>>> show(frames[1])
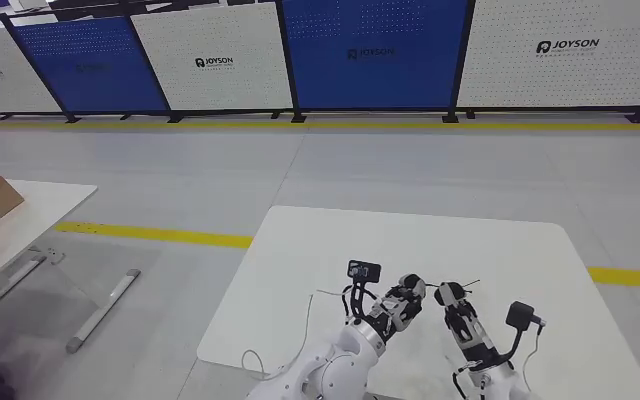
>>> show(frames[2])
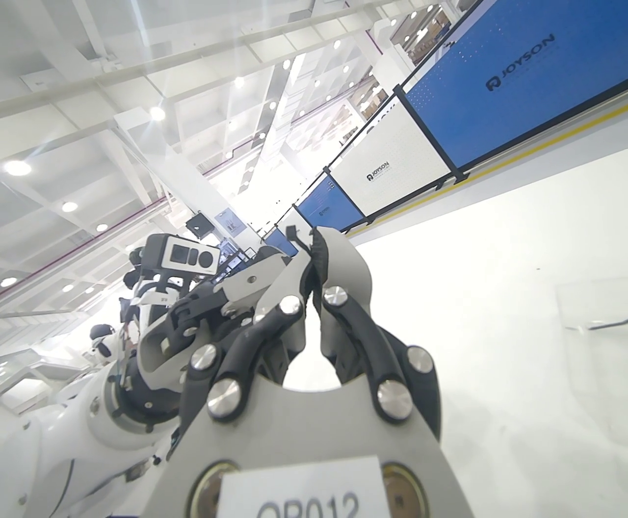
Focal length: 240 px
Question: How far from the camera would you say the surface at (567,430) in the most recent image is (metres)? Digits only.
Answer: 0.15

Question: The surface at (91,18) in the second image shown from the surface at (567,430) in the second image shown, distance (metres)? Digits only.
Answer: 6.71

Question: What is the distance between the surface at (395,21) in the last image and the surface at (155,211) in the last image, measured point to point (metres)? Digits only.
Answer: 9.37

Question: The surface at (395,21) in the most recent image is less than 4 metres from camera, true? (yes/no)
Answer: No.

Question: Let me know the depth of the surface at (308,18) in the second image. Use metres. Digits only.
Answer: 5.94

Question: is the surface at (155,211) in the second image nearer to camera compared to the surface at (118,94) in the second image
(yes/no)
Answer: No.

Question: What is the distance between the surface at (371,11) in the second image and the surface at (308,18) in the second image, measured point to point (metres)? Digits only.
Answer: 2.31

